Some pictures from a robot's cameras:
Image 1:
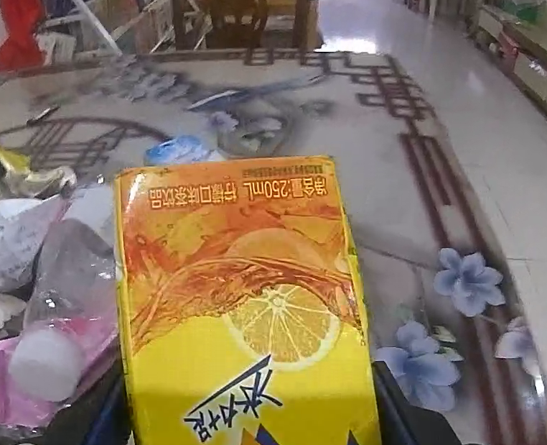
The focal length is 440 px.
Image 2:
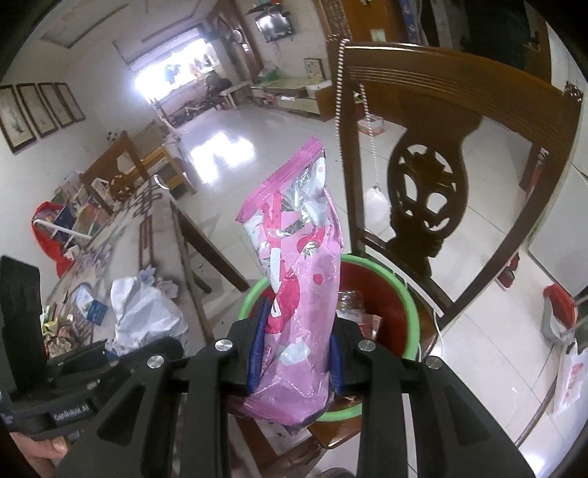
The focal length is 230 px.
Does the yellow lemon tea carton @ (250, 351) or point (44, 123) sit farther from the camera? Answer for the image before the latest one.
point (44, 123)

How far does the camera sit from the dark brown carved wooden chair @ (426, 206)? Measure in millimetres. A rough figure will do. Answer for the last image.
351

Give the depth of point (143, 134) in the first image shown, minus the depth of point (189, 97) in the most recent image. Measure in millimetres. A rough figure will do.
-3517

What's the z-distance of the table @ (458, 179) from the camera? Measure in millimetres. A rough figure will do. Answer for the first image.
405

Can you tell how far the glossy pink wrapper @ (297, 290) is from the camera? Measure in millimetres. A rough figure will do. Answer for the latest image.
99

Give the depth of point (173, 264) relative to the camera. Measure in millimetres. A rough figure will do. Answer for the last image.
361

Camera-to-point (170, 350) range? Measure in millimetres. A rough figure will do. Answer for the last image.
118

